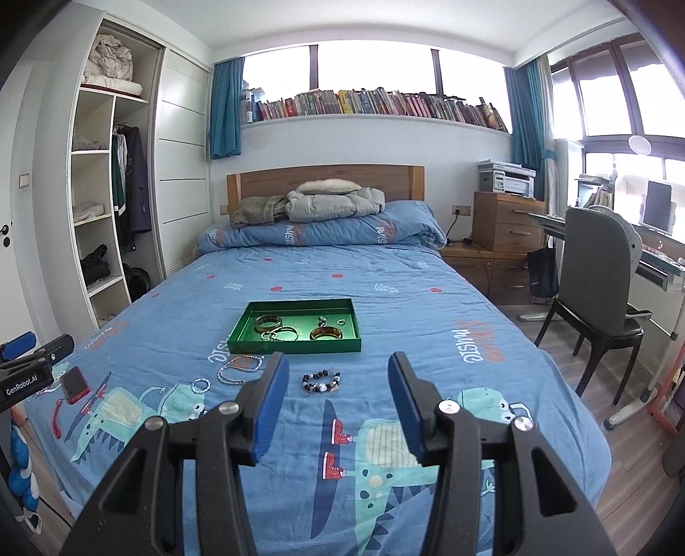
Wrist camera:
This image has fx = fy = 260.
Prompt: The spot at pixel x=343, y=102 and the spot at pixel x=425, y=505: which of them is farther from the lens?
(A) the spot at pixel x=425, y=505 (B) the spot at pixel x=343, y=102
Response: B

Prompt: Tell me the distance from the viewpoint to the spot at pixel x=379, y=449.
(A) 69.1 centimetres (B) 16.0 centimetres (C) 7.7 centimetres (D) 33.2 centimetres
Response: D

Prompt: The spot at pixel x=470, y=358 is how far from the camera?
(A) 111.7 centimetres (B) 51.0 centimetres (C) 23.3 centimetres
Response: B

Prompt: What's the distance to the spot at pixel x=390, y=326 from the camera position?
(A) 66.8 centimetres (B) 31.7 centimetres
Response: A

